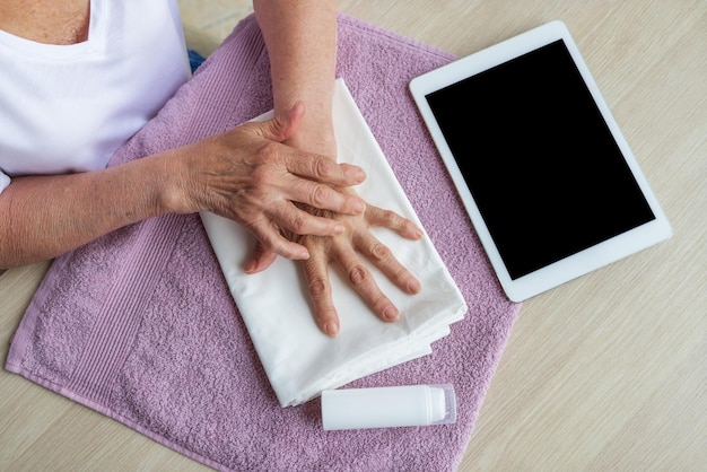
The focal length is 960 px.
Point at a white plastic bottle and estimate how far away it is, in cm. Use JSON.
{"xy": [389, 407], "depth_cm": 91.5}
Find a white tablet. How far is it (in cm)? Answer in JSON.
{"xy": [539, 162], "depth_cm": 95.1}
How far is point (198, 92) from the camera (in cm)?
99.9
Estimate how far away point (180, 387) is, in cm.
94.1
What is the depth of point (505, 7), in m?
1.01
